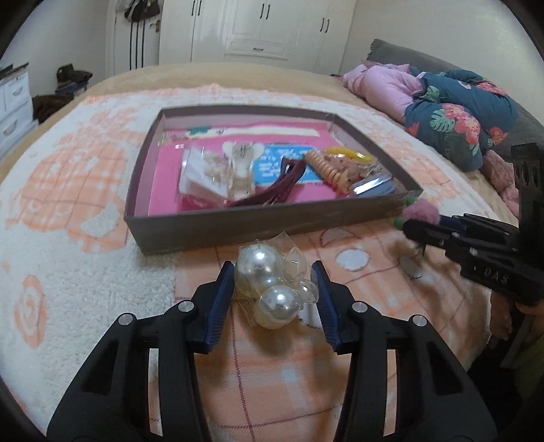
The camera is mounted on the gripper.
- How far away from the viewer does the point at 303,206 sit? In cm, please. Roughly is fine.
= 15
- How far away from the viewer does the point at 305,180 sit? In cm, please. Roughly is fine.
= 23
- How far away from the viewer does the point at 362,67 sit? In cm, please. Roughly is fine.
= 93
- How far away from the viewer does the point at 272,70 sit? In cm, please. Roughly is fine.
= 109
- How far away from the viewer does the point at 305,69 sit? In cm, please. Roughly is fine.
= 223
- How far away from the viewer does the point at 409,84 sit? In cm, please. Roughly is fine.
= 62
- is the point at 428,114 further away than 20 cm from cam
True or false?
= True
- distance the point at 305,180 and the point at 409,84
In cm, please. Roughly is fine.
= 87
